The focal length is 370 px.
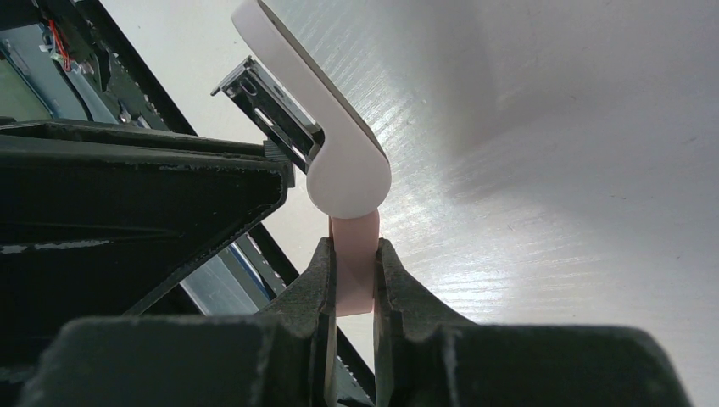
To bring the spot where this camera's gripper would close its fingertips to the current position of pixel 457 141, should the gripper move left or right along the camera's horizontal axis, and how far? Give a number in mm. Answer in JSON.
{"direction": "right", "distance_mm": 36}

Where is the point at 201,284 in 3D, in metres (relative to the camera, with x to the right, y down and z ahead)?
(-0.268, 0.134, 0.603)

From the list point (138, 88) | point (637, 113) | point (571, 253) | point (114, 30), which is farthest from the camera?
point (138, 88)

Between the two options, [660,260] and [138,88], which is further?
[138,88]

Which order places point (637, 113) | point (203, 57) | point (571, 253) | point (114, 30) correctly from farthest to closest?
point (114, 30) → point (203, 57) → point (571, 253) → point (637, 113)

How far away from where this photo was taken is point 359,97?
15.3 cm

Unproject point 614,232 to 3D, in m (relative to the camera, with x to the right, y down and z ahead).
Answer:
(0.079, 0.009, 0.113)

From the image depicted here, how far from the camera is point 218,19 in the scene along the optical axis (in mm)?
189

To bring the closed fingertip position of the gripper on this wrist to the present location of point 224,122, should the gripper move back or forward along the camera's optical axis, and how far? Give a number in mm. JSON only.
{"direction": "forward", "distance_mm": 97}

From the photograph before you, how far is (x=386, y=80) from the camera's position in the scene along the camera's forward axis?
0.457ft

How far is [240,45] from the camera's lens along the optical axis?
187mm

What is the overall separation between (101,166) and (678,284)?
6.57 inches

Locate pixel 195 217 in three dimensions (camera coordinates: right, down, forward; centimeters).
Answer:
(-4.8, 0.4, 10.4)

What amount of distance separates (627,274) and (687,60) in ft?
0.220

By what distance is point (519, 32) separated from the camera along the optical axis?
100 mm

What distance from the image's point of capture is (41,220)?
3.64 inches

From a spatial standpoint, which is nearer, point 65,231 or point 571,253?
point 65,231

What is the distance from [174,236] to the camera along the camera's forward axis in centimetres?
10.4

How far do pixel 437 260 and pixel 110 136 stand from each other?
14.1 centimetres

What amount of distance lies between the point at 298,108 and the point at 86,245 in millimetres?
69

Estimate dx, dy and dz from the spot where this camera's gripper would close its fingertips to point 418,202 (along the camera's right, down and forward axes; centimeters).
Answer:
(2.7, -1.8, 1.4)

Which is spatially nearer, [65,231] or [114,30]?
[65,231]

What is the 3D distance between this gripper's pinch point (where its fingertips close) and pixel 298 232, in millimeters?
124

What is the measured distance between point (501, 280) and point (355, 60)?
110mm

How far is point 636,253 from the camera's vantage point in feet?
0.368

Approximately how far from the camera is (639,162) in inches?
3.86

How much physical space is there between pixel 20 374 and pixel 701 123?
184mm
